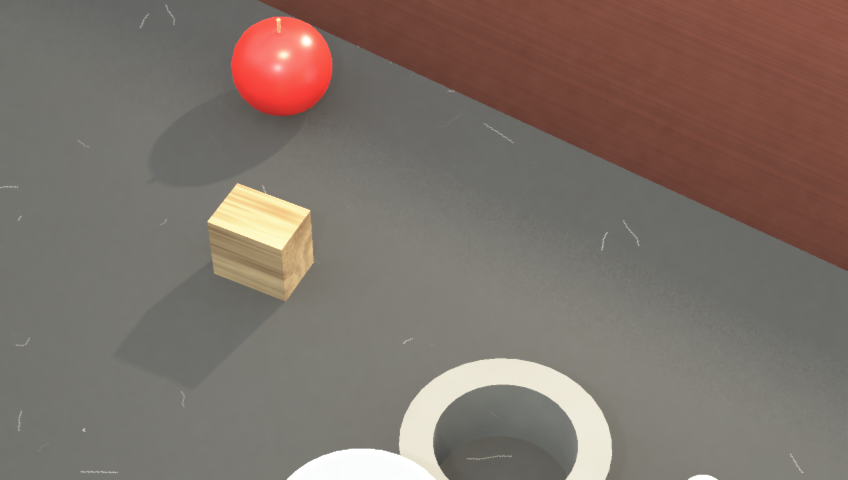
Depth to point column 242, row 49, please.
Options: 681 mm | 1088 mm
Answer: 1088 mm
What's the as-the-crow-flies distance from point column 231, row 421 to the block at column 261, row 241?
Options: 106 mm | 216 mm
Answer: 106 mm
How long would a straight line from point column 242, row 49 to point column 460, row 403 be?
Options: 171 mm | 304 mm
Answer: 304 mm
